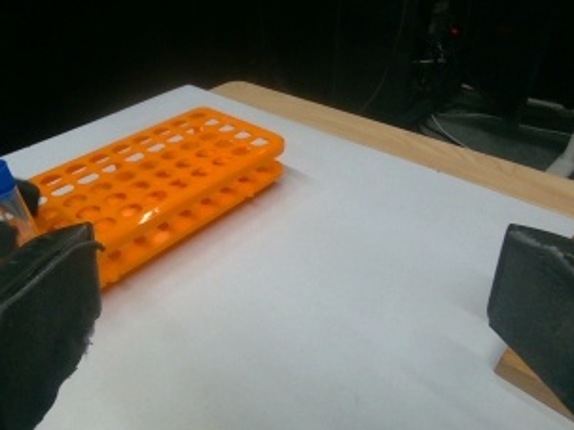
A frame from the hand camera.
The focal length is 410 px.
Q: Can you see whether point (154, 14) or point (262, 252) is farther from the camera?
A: Looks like point (154, 14).
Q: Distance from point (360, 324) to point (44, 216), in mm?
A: approx 237 mm
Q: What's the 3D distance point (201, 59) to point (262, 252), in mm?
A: roughly 1300 mm
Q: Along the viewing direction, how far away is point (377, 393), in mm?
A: 232 mm, roughly.
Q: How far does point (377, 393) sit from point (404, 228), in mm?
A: Around 150 mm.
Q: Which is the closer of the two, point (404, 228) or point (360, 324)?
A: I'd say point (360, 324).
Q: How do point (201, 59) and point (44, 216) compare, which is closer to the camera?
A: It looks like point (44, 216) is nearer.
